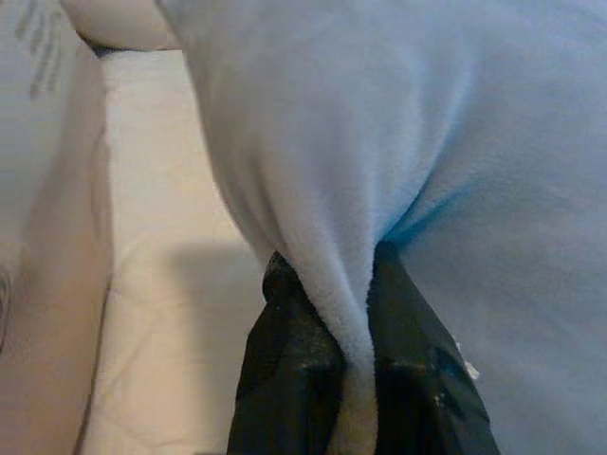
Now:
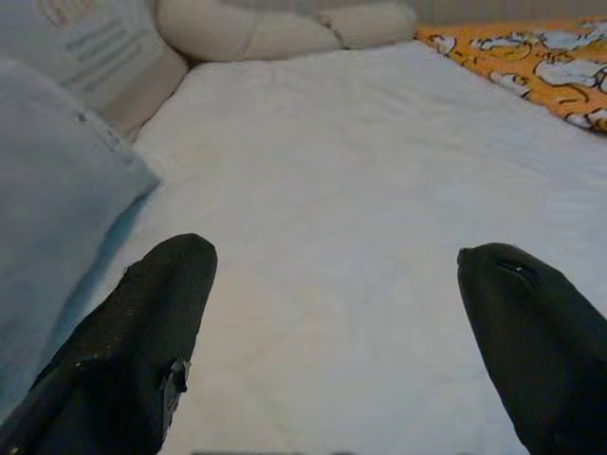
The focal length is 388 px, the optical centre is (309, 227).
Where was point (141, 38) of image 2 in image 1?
[59, 24]
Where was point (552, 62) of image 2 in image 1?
hidden
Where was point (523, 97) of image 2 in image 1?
hidden
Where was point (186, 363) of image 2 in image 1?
on the gripper
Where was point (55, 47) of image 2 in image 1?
[9, 35]
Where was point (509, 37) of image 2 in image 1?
hidden
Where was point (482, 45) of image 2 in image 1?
hidden
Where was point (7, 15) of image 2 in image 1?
out of view
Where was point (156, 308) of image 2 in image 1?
on the gripper
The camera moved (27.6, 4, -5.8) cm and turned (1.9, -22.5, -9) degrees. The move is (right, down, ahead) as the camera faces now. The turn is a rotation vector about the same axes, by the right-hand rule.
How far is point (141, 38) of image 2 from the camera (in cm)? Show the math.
Same point in image 1: (59, 24)
Lens distortion: small
Without the rotation = (59, 24) rotated by (-1.9, 22.5, 9) degrees = (267, 45)
Parallax in x = 267 - 141 = 126 px
Pixels from centre = 267 - 309 = -42 px
Depth = (focal length × move right - pixels from centre × move ahead) / parallax = (388 × 27.6 - (-42) × (-5.8)) / 126 = (10708.8 - 243.6) / 126 = 10465.2 / 126 = 83.1 cm
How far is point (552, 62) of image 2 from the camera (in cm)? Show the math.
Same point in image 1: hidden, so can't triangulate
Estimated depth ≈ 84.7 cm
